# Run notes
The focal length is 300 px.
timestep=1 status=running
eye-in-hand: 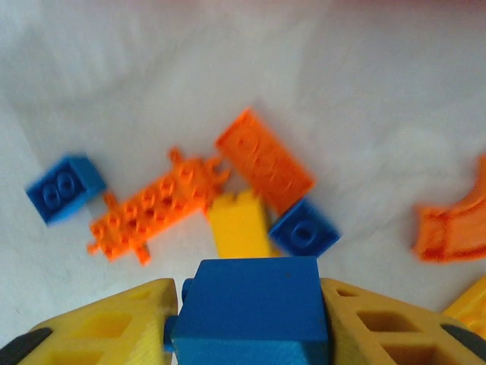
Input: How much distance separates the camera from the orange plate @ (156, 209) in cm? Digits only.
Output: 20.3
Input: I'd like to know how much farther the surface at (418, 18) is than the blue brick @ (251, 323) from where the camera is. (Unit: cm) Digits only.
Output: 9.8
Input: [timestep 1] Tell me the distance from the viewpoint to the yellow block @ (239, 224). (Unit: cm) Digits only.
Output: 17.8
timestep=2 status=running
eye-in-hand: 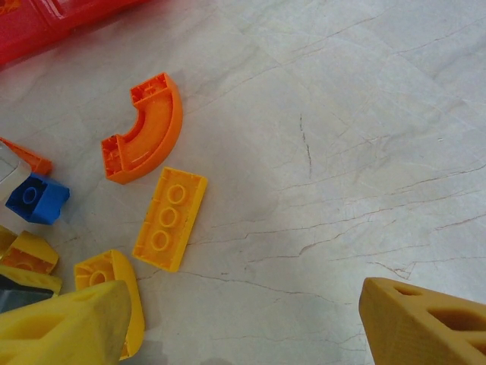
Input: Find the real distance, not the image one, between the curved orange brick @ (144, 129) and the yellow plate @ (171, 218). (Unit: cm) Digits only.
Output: 7.1
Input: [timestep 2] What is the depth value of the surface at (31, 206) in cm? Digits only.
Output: 22.5
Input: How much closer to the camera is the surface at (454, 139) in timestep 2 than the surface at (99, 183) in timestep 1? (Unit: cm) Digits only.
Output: 5.0
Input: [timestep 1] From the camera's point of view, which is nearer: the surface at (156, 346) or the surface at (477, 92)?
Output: surface at (156, 346)
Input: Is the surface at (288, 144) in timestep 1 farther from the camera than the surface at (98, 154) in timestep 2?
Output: no
